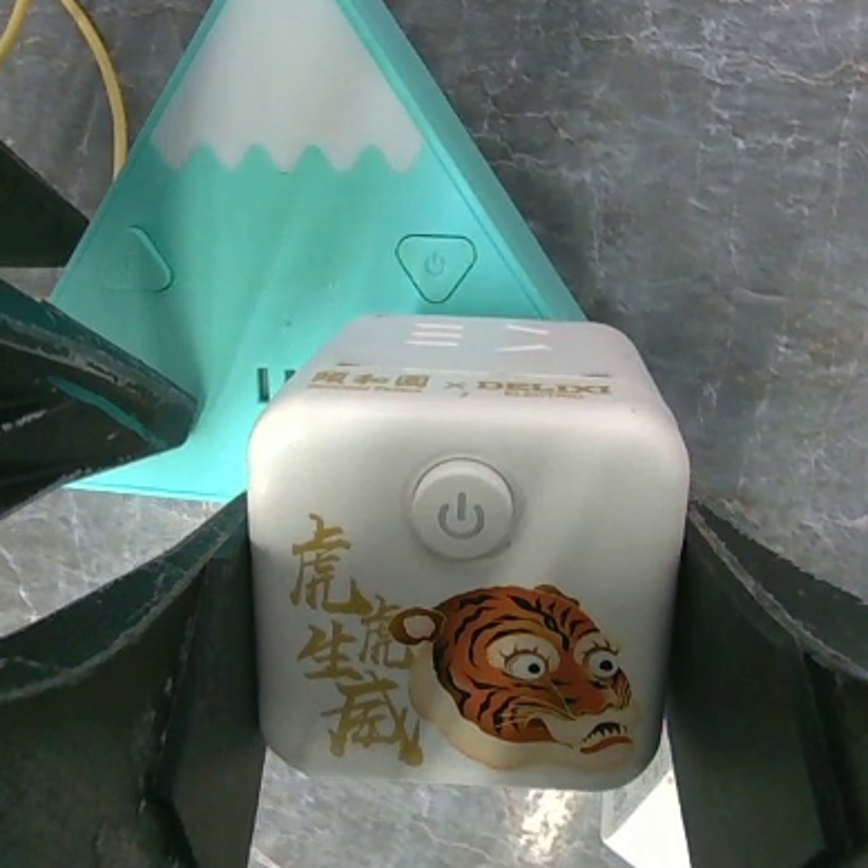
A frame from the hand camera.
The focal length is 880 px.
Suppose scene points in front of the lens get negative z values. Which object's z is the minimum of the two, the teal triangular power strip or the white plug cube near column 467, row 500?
the teal triangular power strip

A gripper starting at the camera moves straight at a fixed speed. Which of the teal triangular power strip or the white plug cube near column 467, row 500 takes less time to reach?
the white plug cube

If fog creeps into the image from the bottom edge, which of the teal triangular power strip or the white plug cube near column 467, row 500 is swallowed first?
the white plug cube

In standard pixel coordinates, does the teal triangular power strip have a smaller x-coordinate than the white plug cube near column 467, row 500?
yes

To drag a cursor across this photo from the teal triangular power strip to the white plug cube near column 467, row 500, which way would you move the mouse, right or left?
right

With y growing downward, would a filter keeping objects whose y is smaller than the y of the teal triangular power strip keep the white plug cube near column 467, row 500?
no

